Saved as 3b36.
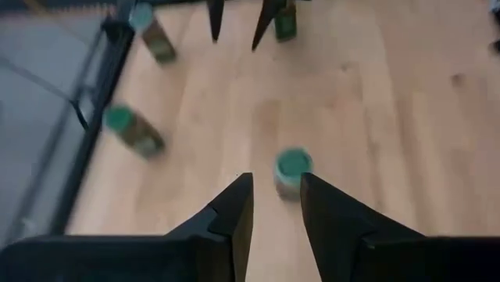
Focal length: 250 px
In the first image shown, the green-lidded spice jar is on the left.
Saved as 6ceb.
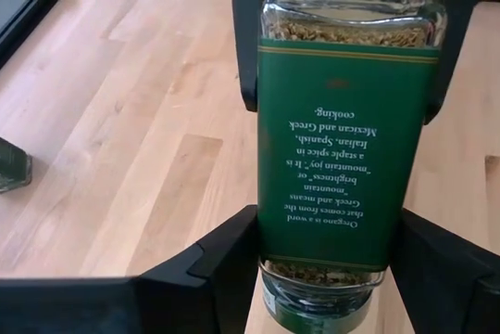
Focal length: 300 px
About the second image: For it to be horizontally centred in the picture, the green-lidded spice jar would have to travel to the right.
